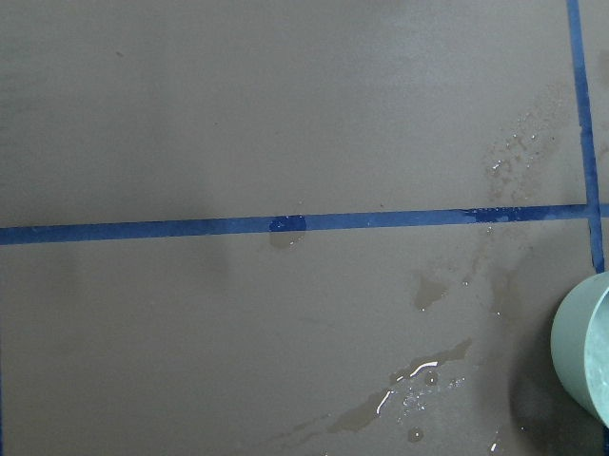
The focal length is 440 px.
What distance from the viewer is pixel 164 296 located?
26.8 centimetres

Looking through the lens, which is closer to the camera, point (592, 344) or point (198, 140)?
point (198, 140)

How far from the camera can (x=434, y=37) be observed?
304 mm

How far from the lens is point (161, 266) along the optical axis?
26.8cm

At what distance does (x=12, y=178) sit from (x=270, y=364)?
0.620 ft

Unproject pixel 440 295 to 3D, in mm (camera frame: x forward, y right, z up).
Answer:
(294, 90, -44)

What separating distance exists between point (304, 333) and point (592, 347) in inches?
7.89

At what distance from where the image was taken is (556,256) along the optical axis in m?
0.31

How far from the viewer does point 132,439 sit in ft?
0.85

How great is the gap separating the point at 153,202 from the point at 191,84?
78 millimetres

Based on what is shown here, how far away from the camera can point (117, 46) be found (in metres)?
0.27

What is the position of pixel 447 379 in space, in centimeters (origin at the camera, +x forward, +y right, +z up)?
(29.2, 9.4, -9.8)

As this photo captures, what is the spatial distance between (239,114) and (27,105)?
12.5 cm

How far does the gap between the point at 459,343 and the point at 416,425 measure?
0.06m

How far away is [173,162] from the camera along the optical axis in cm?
27.3

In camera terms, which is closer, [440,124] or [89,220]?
[89,220]

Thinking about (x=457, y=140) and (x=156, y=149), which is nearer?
(x=156, y=149)

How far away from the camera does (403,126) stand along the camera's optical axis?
0.974 ft

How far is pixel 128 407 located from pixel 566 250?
1.003ft

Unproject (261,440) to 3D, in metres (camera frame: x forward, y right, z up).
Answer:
(0.272, -0.027, -0.129)

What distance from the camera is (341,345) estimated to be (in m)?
0.28
